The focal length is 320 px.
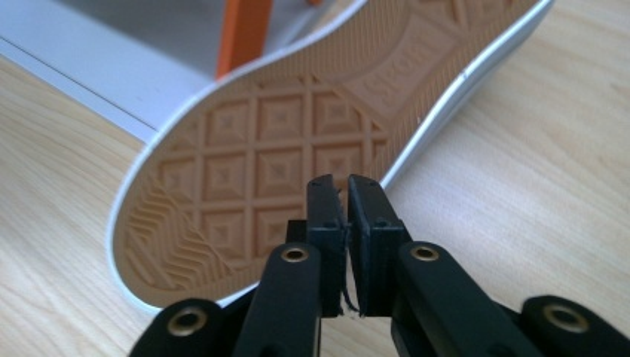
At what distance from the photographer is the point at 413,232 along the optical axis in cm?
17.7

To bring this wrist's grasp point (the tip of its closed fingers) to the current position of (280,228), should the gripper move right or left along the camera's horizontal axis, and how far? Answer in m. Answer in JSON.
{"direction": "left", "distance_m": 0.021}

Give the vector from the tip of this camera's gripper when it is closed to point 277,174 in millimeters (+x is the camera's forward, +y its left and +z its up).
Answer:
(15, 23, 10)

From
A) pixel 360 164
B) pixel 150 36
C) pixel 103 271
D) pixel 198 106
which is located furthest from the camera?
pixel 150 36

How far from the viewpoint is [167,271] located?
0.133m

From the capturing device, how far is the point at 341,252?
78 mm

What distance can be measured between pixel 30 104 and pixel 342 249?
0.796 ft

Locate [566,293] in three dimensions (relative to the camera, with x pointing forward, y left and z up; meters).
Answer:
(0.165, -0.131, -0.059)

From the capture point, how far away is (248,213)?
12.5cm

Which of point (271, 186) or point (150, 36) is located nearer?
point (271, 186)

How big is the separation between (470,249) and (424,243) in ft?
0.388

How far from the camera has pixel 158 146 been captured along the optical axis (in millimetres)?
151

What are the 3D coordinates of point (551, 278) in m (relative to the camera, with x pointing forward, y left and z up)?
(0.167, -0.125, -0.052)

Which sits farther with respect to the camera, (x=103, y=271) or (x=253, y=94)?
(x=103, y=271)

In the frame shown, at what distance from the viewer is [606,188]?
0.603 ft

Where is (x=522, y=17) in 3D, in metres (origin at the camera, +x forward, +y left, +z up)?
(0.134, -0.087, 0.068)

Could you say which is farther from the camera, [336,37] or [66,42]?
[66,42]

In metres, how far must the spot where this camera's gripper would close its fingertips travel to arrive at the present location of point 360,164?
0.021

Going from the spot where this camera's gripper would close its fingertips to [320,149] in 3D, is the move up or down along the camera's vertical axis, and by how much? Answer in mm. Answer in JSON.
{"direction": "up", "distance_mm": 20}

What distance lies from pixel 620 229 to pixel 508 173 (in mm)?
63

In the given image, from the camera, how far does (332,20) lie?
22.9 centimetres

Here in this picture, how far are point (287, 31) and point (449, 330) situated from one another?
0.207 meters

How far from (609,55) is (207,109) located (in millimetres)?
261

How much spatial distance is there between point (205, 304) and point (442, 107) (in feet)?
0.367

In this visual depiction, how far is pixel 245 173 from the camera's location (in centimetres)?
13.1

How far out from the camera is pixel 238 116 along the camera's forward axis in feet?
0.465

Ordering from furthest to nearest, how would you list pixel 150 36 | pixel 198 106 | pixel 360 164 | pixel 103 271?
pixel 150 36 → pixel 103 271 → pixel 198 106 → pixel 360 164
